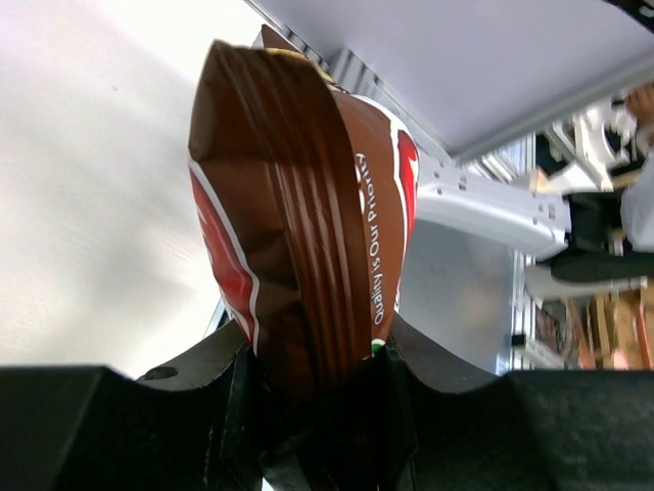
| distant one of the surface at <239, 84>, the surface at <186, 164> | the surface at <186, 164> |
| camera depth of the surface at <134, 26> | 42.7 centimeters |
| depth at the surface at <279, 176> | 7.1 centimeters |
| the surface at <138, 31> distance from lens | 42.8 centimeters |
